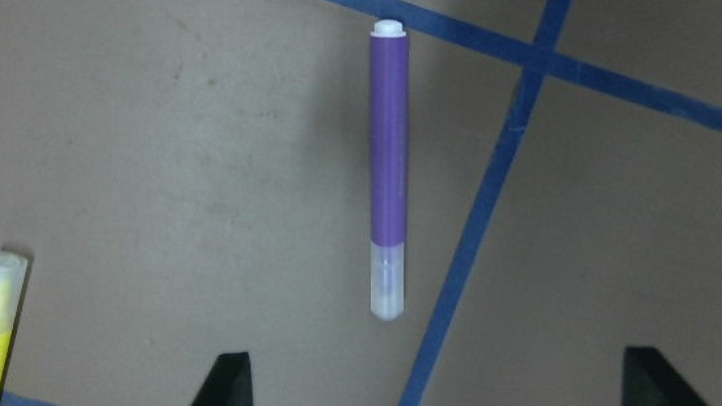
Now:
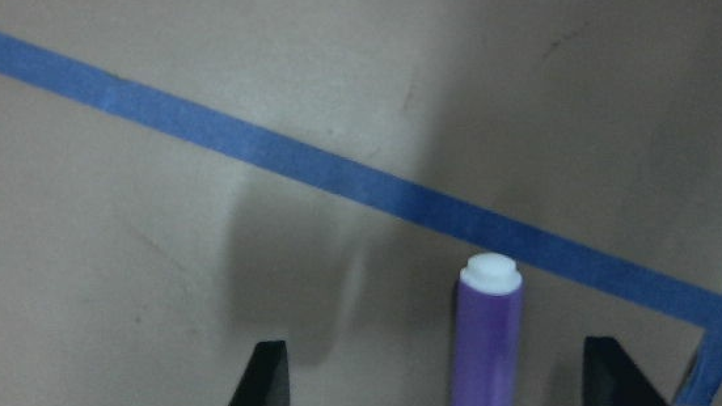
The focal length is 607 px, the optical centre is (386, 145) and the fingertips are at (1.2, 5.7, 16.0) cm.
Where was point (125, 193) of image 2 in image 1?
out of view
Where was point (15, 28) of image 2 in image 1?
out of view
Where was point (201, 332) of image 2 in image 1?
[216, 81]
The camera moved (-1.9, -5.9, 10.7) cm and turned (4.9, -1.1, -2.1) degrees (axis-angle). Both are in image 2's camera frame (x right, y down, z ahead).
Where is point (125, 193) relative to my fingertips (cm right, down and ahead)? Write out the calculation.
In image 1: out of view, so can't triangulate
Depth by eye ≈ 16.1 cm
Right of the camera = (x − centre x) × depth / focal length = (125 − 386) × 16.1 / 607 = -6.9 cm
Down from the camera = (y − centre y) × depth / focal length = (193 − 145) × 16.1 / 607 = 1.3 cm
From the fingertips = (right, down, depth) − fingertips = (-6.9, 1.3, 16.1) − (1.2, 5.7, 16.0) = (-8.1, -4.4, 0.1) cm
Between the fingers? no
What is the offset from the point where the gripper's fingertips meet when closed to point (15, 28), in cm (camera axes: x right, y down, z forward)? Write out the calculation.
In image 1: out of view, so can't triangulate
Depth by eye ≈ 15.5 cm
Right of the camera = (x − centre x) × depth / focal length = (15 − 386) × 15.5 / 607 = -9.5 cm
Down from the camera = (y − centre y) × depth / focal length = (28 − 145) × 15.5 / 607 = -3.0 cm
From the fingertips = (right, down, depth) − fingertips = (-9.5, -3.0, 15.5) − (1.2, 5.7, 16.0) = (-10.7, -8.7, -0.5) cm
Between the fingers? no
